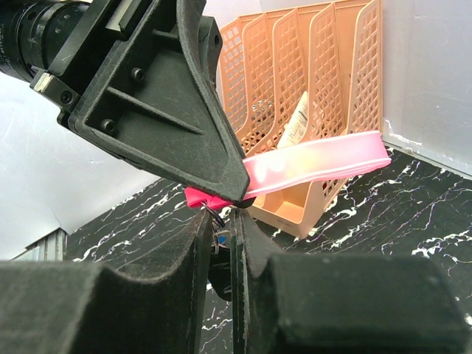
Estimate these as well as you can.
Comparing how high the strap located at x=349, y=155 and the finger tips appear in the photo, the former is higher.
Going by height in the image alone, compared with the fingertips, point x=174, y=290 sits lower.
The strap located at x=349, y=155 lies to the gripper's right.
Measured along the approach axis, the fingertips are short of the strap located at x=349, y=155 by 1.1 centimetres.
